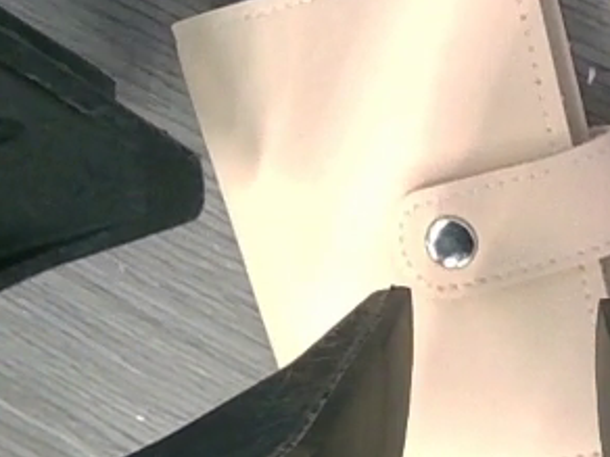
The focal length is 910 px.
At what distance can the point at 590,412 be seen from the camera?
16.9 cm

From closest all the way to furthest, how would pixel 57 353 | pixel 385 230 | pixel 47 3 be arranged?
pixel 385 230 → pixel 47 3 → pixel 57 353

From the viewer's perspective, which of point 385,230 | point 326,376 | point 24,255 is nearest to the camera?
point 326,376

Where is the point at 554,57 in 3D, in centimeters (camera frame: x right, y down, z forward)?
(4.4, -3.0, 15.4)

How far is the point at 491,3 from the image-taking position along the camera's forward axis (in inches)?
6.12

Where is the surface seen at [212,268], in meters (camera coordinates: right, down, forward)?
(-0.020, 0.009, 0.218)

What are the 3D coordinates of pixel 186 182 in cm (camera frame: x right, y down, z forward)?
(-1.9, -0.8, 16.6)

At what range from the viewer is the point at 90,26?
0.215 m

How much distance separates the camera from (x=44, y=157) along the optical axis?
151 mm

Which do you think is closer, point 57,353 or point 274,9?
point 274,9

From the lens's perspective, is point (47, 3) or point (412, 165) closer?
point (412, 165)

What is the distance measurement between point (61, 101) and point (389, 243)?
0.206 ft

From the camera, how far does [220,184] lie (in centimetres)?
19.2

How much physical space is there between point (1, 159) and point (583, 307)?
100 mm

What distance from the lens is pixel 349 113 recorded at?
6.80 inches

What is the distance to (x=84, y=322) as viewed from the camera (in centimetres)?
23.8

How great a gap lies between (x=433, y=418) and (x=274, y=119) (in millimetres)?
67

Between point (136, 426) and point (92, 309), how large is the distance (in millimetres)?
31

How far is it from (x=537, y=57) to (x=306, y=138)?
0.159 feet

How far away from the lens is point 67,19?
0.711 ft

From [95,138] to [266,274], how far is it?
52 mm

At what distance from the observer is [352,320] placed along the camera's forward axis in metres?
0.135
